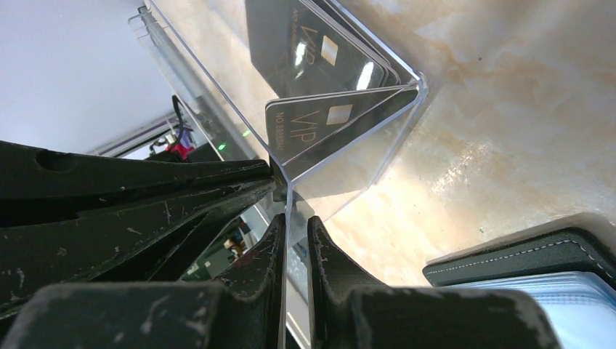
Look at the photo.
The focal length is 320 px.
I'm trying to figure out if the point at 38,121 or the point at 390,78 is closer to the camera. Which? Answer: The point at 390,78
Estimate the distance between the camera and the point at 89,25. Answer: About 519 millimeters
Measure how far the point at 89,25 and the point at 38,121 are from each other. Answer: About 218 millimeters
